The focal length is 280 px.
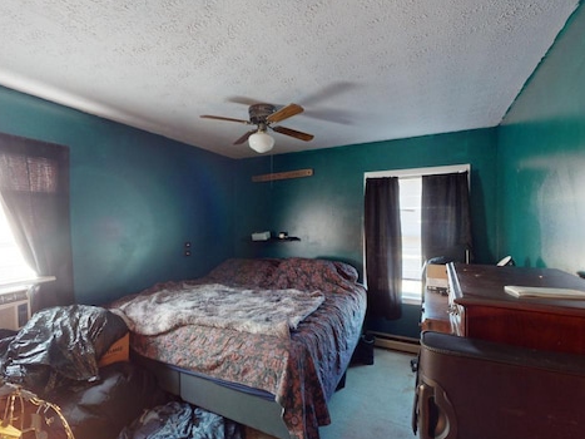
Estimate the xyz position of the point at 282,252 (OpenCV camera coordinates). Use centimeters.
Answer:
(-18, 48, 413)

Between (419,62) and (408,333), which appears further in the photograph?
(408,333)

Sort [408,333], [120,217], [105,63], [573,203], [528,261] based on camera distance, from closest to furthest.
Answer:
[573,203] → [105,63] → [528,261] → [120,217] → [408,333]

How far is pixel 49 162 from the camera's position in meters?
2.17

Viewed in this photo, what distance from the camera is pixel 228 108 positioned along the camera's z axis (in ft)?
7.99

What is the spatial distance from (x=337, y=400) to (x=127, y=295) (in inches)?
86.7

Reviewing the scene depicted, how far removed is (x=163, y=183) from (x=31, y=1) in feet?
7.11

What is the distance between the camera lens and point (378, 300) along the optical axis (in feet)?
11.4

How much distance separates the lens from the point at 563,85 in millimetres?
1545

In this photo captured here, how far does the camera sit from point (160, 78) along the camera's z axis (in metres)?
1.90

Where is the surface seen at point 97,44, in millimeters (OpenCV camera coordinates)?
(-1104, -980, 1496)

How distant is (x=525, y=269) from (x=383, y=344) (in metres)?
2.40

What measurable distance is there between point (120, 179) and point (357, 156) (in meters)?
2.76

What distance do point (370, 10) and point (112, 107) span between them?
2.18 meters

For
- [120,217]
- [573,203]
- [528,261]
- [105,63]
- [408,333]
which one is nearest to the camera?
[573,203]

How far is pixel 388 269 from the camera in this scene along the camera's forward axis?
136 inches

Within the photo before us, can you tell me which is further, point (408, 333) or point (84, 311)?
point (408, 333)

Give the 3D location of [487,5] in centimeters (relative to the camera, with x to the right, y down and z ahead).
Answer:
(89, -98, 141)

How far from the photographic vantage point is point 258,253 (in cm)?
429

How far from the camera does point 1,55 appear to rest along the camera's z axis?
154 centimetres

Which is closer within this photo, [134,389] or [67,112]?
[134,389]

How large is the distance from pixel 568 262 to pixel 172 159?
11.4ft

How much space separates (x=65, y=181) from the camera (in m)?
2.26
